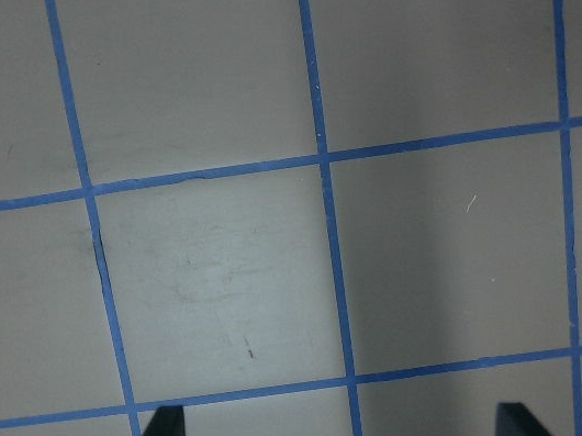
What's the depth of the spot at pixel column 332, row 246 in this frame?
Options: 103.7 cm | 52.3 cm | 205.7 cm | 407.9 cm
52.3 cm
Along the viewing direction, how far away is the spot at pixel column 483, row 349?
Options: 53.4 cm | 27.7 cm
53.4 cm
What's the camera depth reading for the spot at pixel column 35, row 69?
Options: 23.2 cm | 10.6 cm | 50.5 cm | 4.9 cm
50.5 cm
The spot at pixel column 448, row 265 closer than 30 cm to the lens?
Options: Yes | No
No
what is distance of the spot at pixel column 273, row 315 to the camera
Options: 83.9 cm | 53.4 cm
53.4 cm
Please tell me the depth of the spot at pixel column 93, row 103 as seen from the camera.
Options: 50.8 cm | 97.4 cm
50.8 cm
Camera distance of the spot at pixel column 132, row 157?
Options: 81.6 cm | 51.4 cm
51.4 cm
